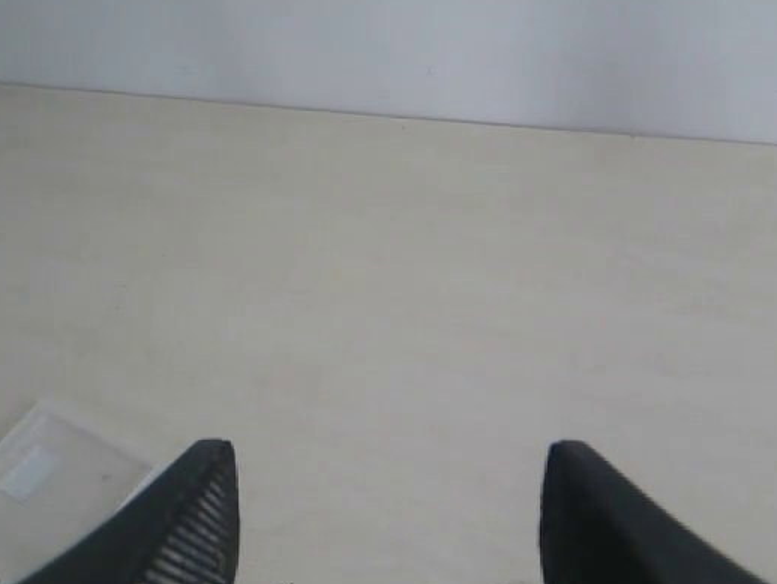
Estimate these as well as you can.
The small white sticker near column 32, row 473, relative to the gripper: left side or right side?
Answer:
Left for the small white sticker near column 32, row 473.
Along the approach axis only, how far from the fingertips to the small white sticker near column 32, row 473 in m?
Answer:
It's 0.296 meters.
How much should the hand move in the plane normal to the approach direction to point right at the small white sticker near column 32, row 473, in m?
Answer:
It's 0.218 meters to the left and 0.197 meters down.
